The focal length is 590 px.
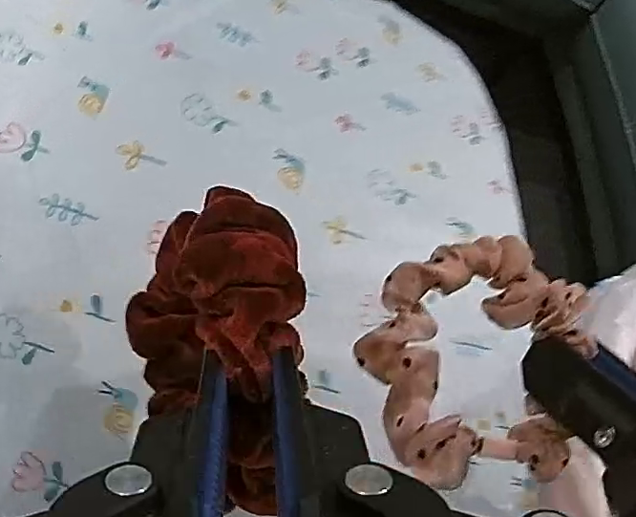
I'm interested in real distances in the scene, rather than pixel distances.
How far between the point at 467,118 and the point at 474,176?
41 millimetres

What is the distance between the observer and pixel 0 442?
185 millimetres

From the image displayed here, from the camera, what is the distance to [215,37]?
0.29 metres

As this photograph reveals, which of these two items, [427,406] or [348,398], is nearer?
[427,406]

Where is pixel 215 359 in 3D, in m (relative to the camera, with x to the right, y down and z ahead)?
(-0.021, 0.021, 0.119)

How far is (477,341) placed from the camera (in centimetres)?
28.7

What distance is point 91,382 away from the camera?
8.15 inches

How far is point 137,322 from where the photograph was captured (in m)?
0.15

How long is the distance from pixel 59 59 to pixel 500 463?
288 mm

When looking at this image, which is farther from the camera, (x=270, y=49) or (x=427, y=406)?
(x=270, y=49)

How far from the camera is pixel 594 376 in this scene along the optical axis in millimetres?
145

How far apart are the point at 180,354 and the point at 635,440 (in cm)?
11.2

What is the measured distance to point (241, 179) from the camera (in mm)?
264

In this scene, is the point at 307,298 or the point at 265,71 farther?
the point at 265,71

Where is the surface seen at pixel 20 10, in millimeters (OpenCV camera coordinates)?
(-145, -122, 245)

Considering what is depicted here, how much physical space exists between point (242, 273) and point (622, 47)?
0.80 metres

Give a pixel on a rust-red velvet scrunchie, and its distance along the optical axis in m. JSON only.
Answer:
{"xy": [216, 306], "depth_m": 0.129}

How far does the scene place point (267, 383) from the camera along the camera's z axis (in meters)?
0.12
